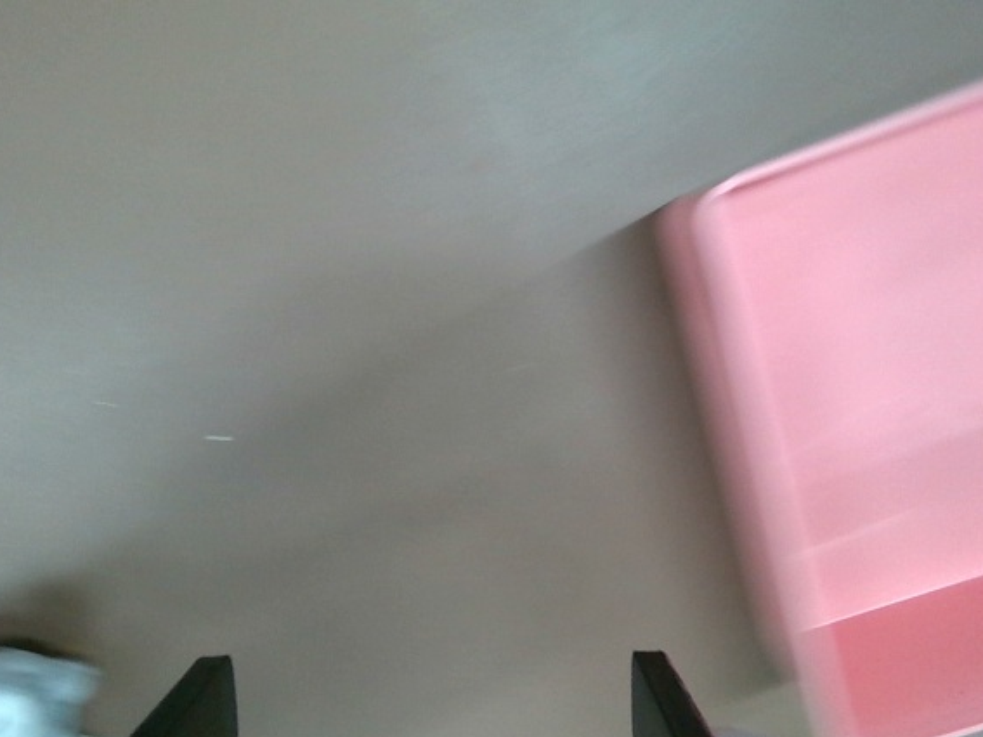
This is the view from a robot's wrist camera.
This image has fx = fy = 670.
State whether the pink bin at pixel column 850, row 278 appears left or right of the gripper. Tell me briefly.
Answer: Hmm, right.
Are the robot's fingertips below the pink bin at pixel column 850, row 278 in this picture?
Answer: Yes.
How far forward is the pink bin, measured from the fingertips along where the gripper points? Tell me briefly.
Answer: Roughly 9.2 inches ahead of the tips.
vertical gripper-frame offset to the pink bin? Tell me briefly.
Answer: 4.5 inches up in the tool frame.
